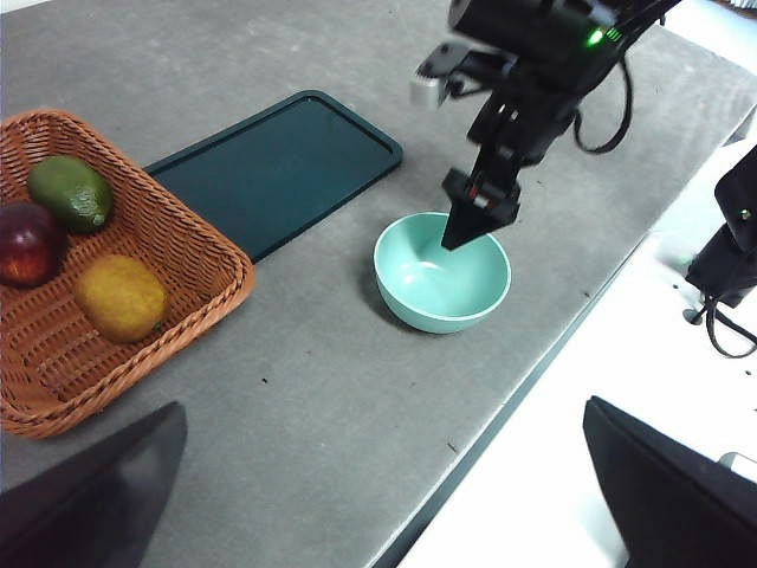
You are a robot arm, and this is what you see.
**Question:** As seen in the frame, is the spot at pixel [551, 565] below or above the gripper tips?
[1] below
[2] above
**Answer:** [1]

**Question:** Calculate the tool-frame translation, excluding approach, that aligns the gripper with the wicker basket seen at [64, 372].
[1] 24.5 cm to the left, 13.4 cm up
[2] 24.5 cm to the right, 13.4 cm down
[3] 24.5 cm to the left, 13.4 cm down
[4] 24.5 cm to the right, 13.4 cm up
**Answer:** [3]

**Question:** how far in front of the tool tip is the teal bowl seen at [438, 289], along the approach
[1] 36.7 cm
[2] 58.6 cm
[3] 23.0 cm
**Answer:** [1]

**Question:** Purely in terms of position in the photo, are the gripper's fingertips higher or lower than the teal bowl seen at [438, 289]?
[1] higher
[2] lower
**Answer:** [2]

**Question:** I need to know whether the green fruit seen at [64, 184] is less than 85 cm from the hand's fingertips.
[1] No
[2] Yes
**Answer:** [2]

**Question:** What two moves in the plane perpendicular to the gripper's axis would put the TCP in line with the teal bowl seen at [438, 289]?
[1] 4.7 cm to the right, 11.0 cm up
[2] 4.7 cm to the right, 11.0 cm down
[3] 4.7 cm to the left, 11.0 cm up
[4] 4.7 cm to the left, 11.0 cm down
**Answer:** [2]

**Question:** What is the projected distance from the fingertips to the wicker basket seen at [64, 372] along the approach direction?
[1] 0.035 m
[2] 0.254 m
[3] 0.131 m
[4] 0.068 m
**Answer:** [2]

